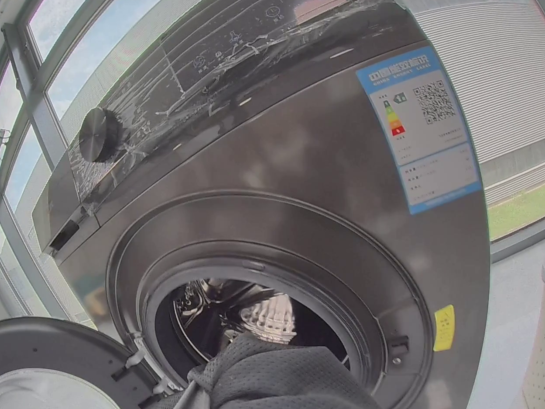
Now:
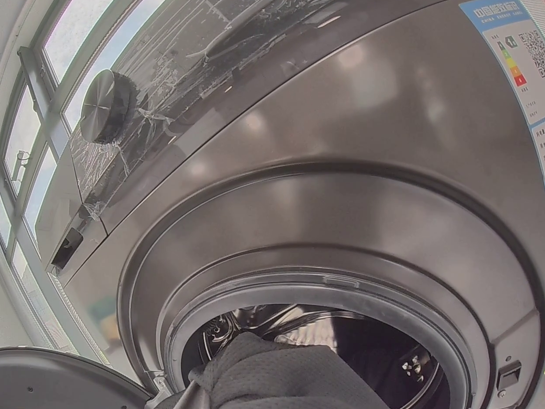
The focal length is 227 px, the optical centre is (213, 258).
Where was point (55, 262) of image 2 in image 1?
[52, 245]
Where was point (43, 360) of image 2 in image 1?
[45, 325]
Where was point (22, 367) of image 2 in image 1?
[28, 332]
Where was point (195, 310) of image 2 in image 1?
[164, 281]
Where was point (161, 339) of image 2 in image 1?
[139, 306]
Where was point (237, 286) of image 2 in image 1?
[190, 266]
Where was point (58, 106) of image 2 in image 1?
[41, 84]
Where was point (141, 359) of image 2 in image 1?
[124, 323]
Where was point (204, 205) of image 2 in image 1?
[168, 212]
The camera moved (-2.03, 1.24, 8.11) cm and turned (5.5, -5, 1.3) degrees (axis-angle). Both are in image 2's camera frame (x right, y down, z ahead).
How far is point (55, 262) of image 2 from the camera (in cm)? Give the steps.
Match in image 1: (52, 245)
Lens distortion: too large to triangulate
Estimated depth ≈ 29.6 cm
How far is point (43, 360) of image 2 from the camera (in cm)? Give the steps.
Match in image 1: (45, 325)
Lens distortion: too large to triangulate
Estimated depth ≈ 23.7 cm
